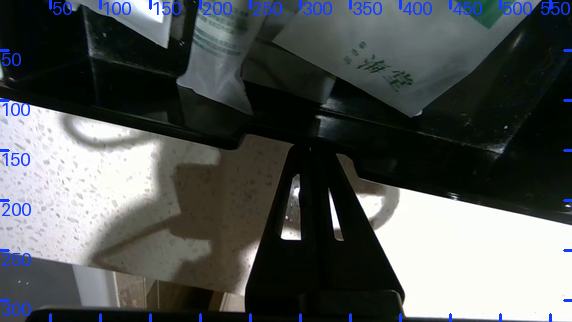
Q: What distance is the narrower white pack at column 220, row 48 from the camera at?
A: 10.2 centimetres
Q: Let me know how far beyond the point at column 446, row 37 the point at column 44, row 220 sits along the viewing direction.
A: 9.7 centimetres
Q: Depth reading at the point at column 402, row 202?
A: 16.7 centimetres
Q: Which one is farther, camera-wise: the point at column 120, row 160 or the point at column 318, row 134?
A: The point at column 120, row 160
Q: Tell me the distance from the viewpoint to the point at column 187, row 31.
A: 11.9 centimetres
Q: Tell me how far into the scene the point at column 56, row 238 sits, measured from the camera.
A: 19.3 centimetres
